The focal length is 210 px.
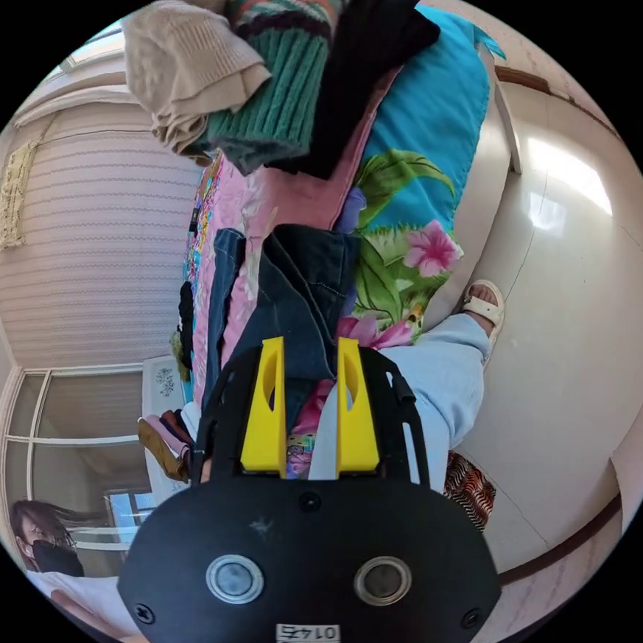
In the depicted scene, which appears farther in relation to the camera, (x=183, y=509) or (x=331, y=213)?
(x=331, y=213)

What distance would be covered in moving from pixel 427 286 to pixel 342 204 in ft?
0.36

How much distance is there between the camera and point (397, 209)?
0.14 m

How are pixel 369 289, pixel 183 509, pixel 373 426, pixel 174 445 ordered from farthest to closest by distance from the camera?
pixel 174 445
pixel 369 289
pixel 373 426
pixel 183 509

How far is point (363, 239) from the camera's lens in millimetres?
160

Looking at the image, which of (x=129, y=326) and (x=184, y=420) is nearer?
(x=184, y=420)

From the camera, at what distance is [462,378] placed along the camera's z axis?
0.19 meters

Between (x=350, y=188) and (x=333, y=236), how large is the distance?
47mm

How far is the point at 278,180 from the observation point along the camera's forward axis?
22.9 cm

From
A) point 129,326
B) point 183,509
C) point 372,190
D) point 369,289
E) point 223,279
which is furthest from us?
point 129,326

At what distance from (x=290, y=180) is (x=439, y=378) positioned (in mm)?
252

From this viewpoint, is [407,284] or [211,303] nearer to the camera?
[407,284]

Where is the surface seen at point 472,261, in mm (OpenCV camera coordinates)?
(337, -139, 387)

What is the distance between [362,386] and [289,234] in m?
0.14

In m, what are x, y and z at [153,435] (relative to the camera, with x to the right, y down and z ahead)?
(-0.688, 0.452, 0.590)

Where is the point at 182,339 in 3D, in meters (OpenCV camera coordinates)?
(-0.899, 0.103, 1.153)

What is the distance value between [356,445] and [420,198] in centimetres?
16.8

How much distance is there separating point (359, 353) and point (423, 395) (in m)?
0.09

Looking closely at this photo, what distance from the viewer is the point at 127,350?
1.45 meters

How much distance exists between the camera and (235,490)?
40 millimetres

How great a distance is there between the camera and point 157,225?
119.5 cm

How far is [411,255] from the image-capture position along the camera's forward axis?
170 mm

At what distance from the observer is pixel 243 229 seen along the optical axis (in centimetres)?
31.6
